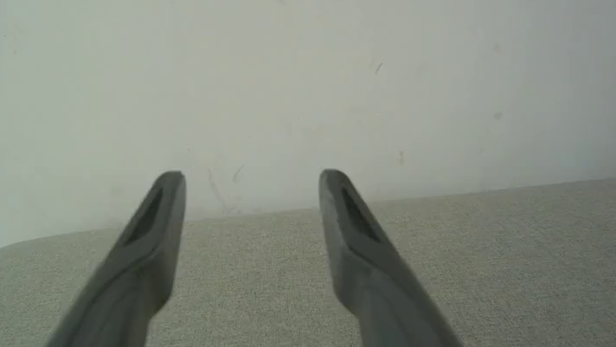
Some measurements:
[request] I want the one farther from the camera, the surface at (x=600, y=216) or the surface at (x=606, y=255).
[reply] surface at (x=600, y=216)
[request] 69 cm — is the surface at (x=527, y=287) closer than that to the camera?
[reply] yes
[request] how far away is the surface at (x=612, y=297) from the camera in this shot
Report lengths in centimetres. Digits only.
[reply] 31.1
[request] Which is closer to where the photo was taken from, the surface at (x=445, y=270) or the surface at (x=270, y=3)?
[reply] surface at (x=445, y=270)
